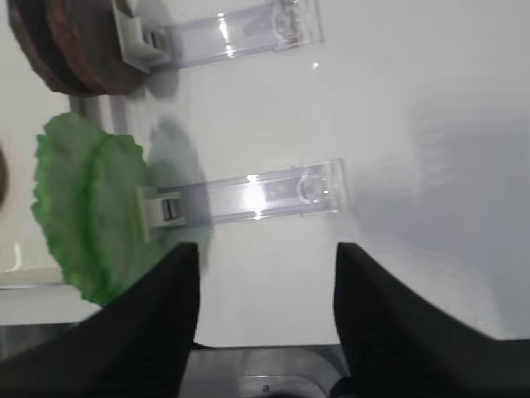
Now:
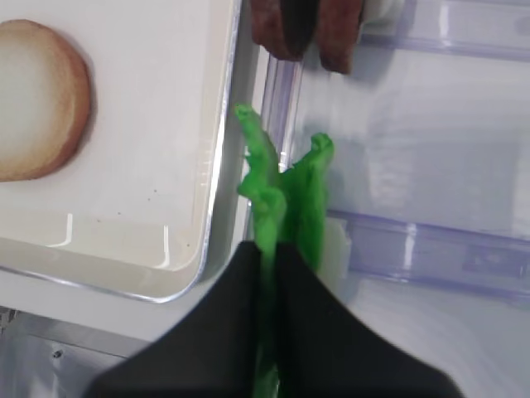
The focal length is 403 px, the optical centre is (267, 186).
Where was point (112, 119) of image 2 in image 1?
[16, 171]
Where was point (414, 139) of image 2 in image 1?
[208, 123]
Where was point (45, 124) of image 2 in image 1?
out of view
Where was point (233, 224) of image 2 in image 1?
hidden
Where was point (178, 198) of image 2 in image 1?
hidden
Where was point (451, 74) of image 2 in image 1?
[216, 74]
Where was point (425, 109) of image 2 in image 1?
[208, 102]
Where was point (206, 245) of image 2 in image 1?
hidden
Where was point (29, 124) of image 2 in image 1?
out of view
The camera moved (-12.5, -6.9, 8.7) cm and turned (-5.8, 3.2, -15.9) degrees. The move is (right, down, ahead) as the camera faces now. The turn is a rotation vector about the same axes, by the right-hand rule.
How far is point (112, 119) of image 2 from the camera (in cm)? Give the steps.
Match in image 1: (16, 171)
Lens distortion: small
Without the rotation = (16, 171) rotated by (5.8, -3.2, 15.9) degrees = (-1, 53)
Parallax in x = -1 - 112 = -113 px
Pixels from centre = -1 - 267 = -268 px
Depth = (focal length * move right - pixels from centre * move ahead) / parallax = (403 * (-12.5) - (-268) * 8.7) / (-113) = (-5037.5 - (-2331.6)) / (-113) = -2705.9 / (-113) = 23.9 cm
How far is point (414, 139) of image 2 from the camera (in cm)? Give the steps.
Match in image 1: (208, 123)
Lens distortion: small
Without the rotation = (208, 123) rotated by (5.8, -3.2, 15.9) degrees = (209, 63)
Parallax in x = 209 - 414 = -205 px
Pixels from centre = 209 - 267 = -58 px
Depth = (focal length * move right - pixels from centre * move ahead) / parallax = (403 * (-12.5) - (-58) * 8.7) / (-205) = (-5037.5 - (-504.6)) / (-205) = -4532.9 / (-205) = 22.1 cm
